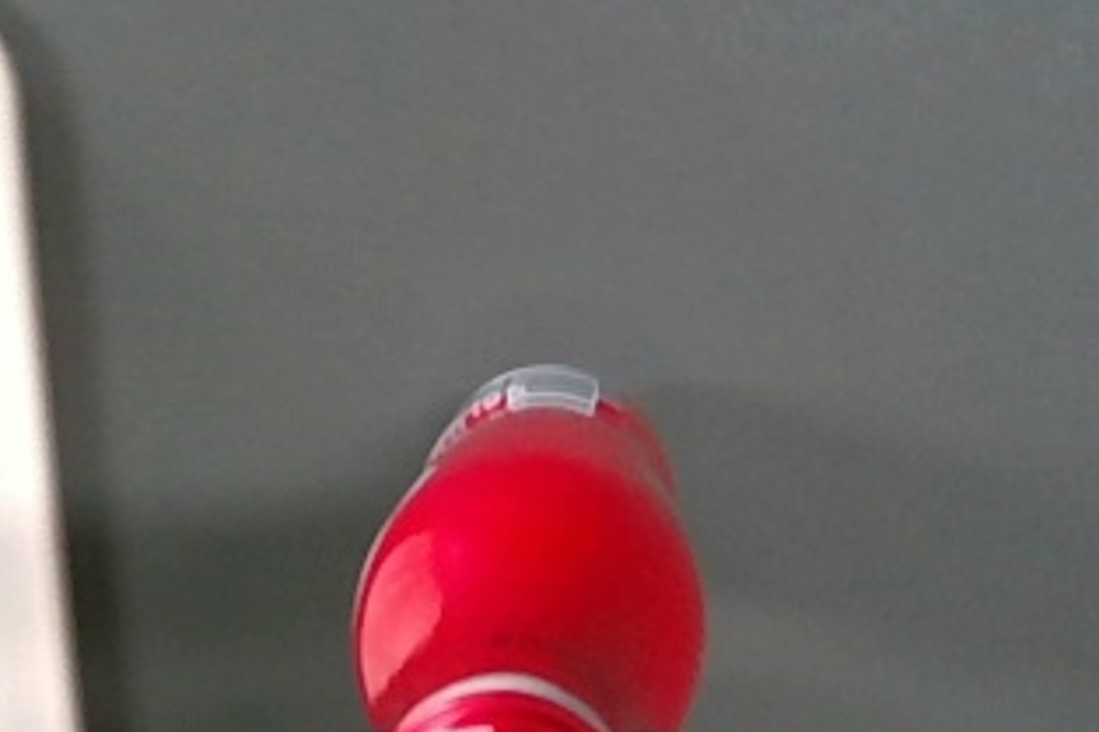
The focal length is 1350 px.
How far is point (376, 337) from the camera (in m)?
0.334
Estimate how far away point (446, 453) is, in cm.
22.9
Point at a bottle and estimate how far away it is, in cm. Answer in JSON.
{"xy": [530, 607], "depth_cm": 16.9}
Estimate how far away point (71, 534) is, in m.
0.341
